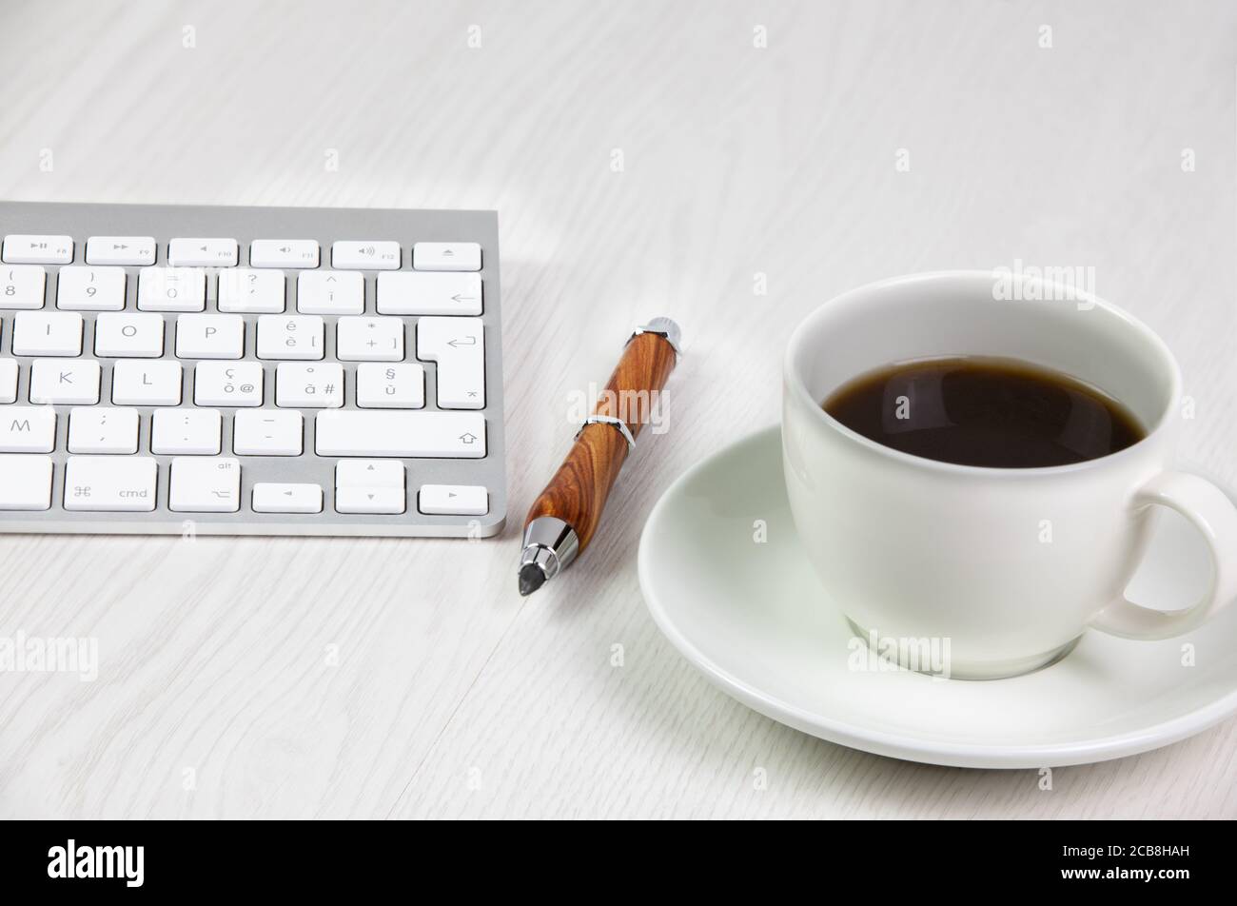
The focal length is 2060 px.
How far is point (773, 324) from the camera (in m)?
0.540
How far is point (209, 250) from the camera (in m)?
0.501
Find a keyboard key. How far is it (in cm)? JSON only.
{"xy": [400, 433], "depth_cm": 47.5}
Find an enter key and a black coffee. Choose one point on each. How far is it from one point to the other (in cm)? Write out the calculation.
Enter key: at (456, 359), depth ≈ 48.9 cm
Black coffee: at (985, 414), depth ≈ 43.0 cm
Offset in the image plane ≈ 11.6 cm
Depth offset = 48.9 - 43.0 = 5.9 cm
Straight-line distance = √(offset in the image plane² + depth offset²) = √(11.6² + 5.9²) = 13.0 cm
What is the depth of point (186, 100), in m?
0.616
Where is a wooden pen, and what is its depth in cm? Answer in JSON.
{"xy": [597, 457], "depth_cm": 47.0}
